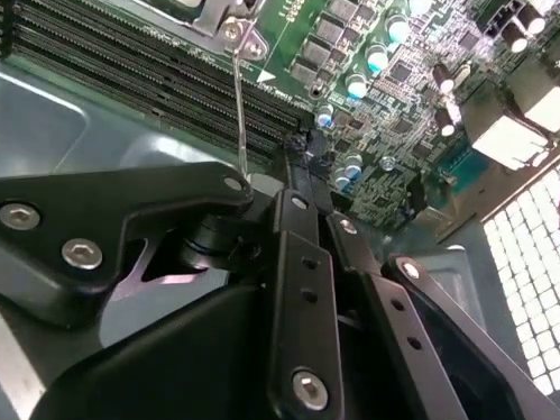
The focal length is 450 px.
Taking the spot at pixel x=30, y=266 as the reference, the thin locking lever at x=238, y=101 is farther away by 5.4 inches.
The vector from the thin locking lever at x=238, y=101 to the spot at pixel x=505, y=199 has a length of 4.8 inches.
Of the spot at pixel x=245, y=8 and the spot at pixel x=205, y=330, the one in front from the camera's view is the spot at pixel x=205, y=330.
Depth-wise, of the spot at pixel x=460, y=244 and the spot at pixel x=306, y=206, the nearer is the spot at pixel x=306, y=206.
Straight-line distance, the spot at pixel x=306, y=206 to the spot at pixel x=30, y=266: 2.9 inches.
Of the spot at pixel x=184, y=326 and the spot at pixel x=505, y=199, the more distant from the viewpoint is the spot at pixel x=505, y=199.
